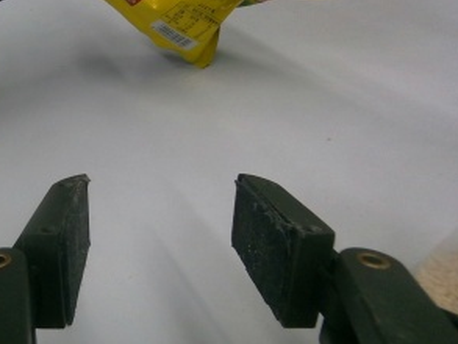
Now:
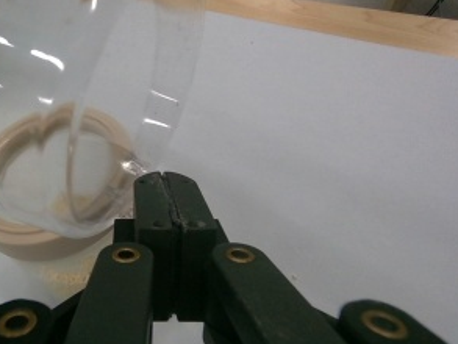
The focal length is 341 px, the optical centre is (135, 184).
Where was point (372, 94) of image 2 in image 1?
out of view
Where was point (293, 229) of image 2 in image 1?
out of view
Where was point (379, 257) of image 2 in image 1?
out of view
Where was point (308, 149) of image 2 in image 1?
out of view
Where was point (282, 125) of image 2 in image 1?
out of view
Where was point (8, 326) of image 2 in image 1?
on the gripper
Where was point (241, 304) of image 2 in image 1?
on the gripper
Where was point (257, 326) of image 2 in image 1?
on the gripper
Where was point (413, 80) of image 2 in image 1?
out of view
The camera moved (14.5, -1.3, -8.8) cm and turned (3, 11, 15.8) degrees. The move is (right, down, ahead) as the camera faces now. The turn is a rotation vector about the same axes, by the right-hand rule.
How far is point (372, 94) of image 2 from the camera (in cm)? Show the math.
Match in image 1: out of view, so can't triangulate
Estimated depth ≈ 25.9 cm
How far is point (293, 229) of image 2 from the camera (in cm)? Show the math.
Match in image 1: out of view, so can't triangulate
Estimated depth ≈ 20.8 cm
